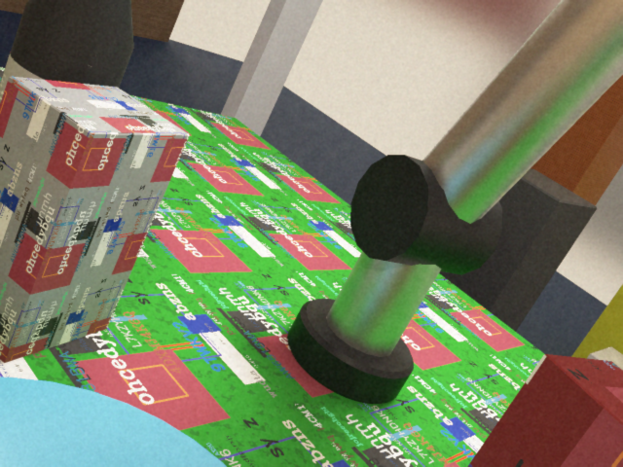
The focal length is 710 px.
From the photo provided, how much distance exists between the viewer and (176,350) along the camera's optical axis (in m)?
0.54

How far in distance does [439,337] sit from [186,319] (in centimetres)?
33.2

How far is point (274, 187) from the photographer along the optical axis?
1.01 metres

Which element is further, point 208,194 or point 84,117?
point 208,194

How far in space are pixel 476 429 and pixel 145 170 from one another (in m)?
0.39

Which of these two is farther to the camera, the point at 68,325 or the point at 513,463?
the point at 68,325

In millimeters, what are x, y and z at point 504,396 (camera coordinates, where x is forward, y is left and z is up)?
(738, -202, -170)

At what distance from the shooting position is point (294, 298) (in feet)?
2.35

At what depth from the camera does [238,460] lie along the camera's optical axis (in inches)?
18.11

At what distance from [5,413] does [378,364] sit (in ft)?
0.99

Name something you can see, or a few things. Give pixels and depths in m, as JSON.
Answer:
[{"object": "box", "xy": [74, 205], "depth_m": 0.411}]

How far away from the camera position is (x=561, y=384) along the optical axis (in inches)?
12.94

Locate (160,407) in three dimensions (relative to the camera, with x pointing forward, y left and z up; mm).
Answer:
(471, 101, -116)

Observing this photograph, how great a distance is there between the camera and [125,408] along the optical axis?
0.43 m

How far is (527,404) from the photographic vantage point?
13.42 inches

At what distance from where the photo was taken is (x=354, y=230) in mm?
585

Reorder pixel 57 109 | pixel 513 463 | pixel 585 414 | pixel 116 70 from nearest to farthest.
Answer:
pixel 585 414 → pixel 513 463 → pixel 57 109 → pixel 116 70

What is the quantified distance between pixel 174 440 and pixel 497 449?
19.0 cm
